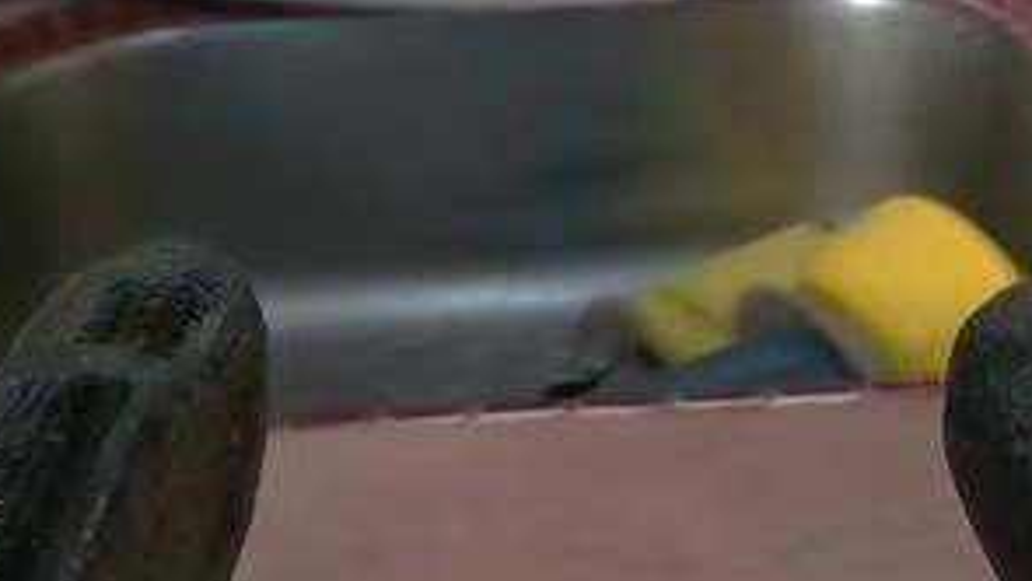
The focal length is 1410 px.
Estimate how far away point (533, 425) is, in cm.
27.8
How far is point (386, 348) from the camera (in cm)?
61.8
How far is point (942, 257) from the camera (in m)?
0.459
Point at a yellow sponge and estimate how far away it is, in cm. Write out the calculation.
Location: (900, 271)
Endpoints: (864, 333), (956, 210)
Apparent size = √((956 − 864)² + (333 − 210)²) = 154 px
Actual size ≈ 5.2 cm
Distance from the camera = focal length × actual size ÷ apparent size = 1410 × 5.2 ÷ 154 = 47.6 cm
